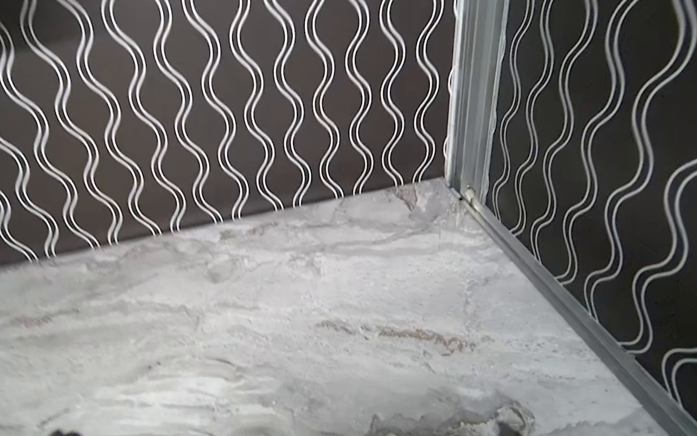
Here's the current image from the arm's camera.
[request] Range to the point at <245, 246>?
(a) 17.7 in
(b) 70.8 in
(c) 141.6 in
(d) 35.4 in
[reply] a
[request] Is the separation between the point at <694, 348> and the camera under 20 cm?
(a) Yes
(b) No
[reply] b
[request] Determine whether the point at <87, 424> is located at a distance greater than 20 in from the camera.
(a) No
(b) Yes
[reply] a
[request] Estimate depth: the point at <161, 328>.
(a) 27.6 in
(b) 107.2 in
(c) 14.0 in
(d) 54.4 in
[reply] c
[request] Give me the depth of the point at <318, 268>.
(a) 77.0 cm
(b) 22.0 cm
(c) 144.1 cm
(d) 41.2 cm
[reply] d
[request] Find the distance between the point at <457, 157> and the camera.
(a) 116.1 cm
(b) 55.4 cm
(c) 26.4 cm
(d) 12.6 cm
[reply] b
